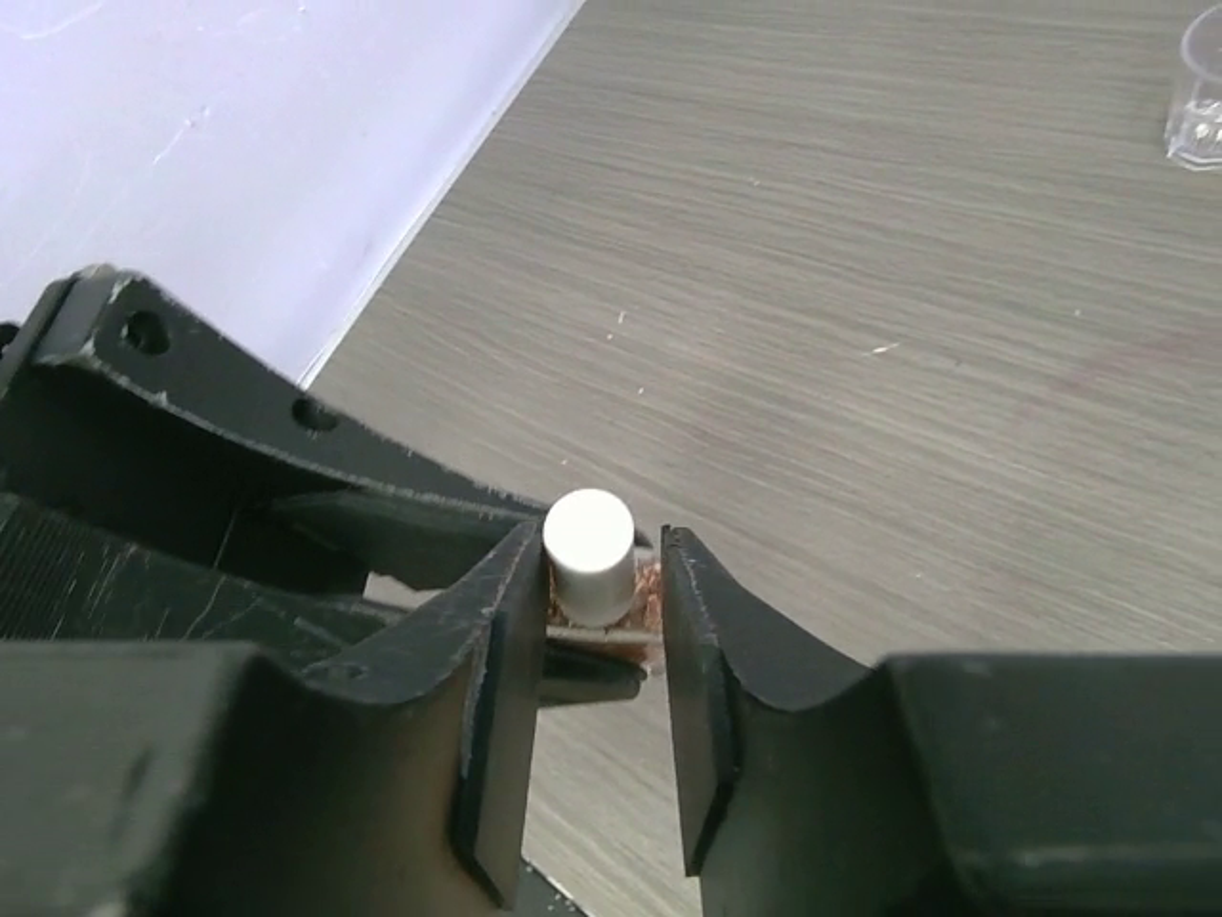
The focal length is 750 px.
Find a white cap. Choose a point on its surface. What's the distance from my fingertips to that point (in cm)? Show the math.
Where the fingertips would meet: pixel (599, 548), depth ≈ 14.9 cm
White cap: pixel (587, 526), depth ≈ 12.8 cm
Ahead = object depth - fingertip depth = 12.8 - 14.9 = -2.1 cm
Right of the fingertips ≈ -0.2 cm
Down from the fingertips ≈ -0.6 cm
Distance = √(ahead² + right² + down²) = √((-2.1)² + (-0.2)² + (-0.6)²) = 2.2 cm
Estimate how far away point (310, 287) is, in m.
0.695
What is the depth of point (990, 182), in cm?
49.2
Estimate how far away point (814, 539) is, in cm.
44.0
